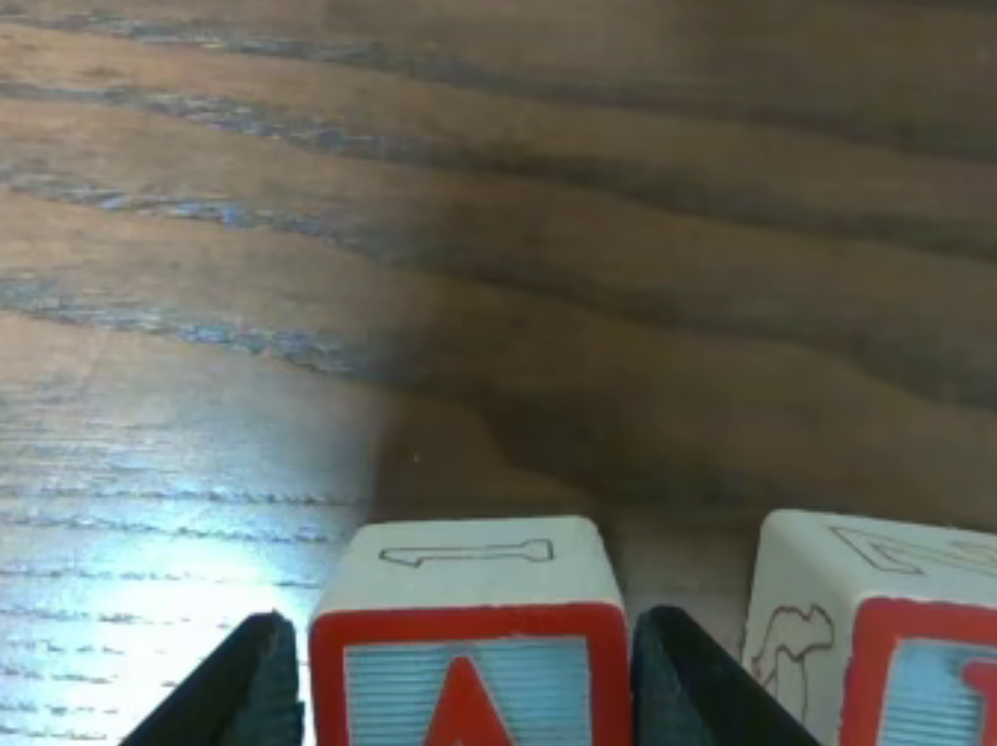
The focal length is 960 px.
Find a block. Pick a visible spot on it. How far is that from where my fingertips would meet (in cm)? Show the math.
Where the fingertips would meet: at (450, 685), depth: about 9.5 cm
Block: at (471, 697), depth: about 8.6 cm
Ahead = object depth - fingertip depth = 8.6 - 9.5 = -0.9 cm
Right of the fingertips: about 0.2 cm
Down from the fingertips: about -0.2 cm
Distance = sqrt(ahead^2 + right^2 + down^2) = sqrt((-0.9)^2 + 0.2^2 + (-0.2)^2) = 0.9 cm
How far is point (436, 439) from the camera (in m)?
0.118
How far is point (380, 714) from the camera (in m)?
0.087
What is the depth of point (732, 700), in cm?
7.5
